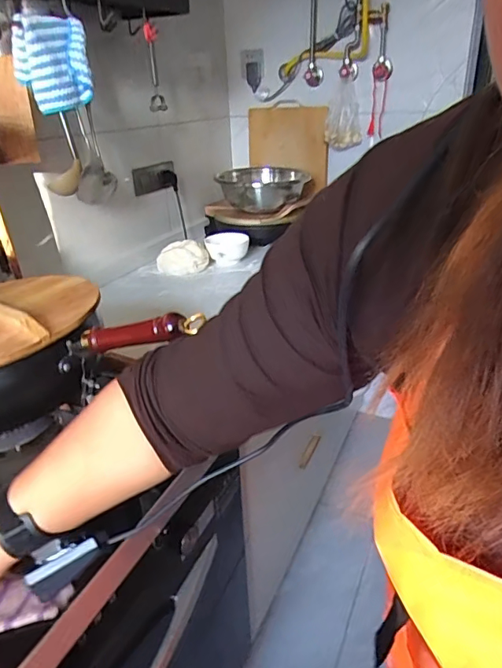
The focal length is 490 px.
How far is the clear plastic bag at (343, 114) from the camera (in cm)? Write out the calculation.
Endpoints: (340, 78), (347, 149)
Physical size ≈ 22.8 cm
Apparent size = √((347 − 340)² + (149 − 78)²) = 71 px
Distance from the camera = focal length × physical size ÷ apparent size = 490 × 22.8 ÷ 71 = 157.4 cm
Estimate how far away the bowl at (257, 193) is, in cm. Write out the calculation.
Endpoints: (216, 182), (311, 179)
Physical size ≈ 31.5 cm
Apparent size = √((311 − 216)² + (182 − 179)²) = 95 px
Distance from the camera = focal length × physical size ÷ apparent size = 490 × 31.5 ÷ 95 = 162.5 cm
